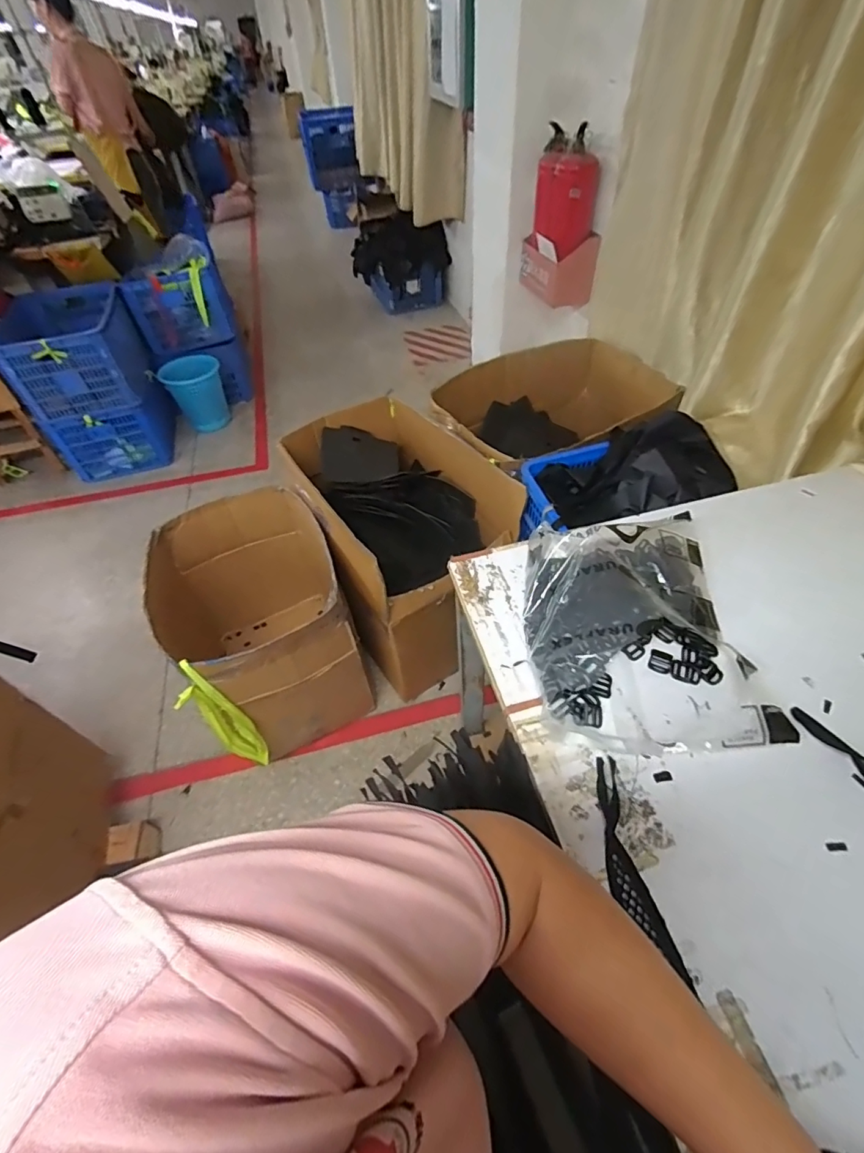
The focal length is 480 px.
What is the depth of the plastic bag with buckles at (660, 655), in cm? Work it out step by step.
Edges: (534, 535), (798, 740)
Real size: about 43.5 cm
Apparent size = sqrt((798 - 534)^2 + (740 - 535)^2) = 334 px
Depth = focal length * real size / apparent size = 480 * 43.5 / 334 = 62.5 cm
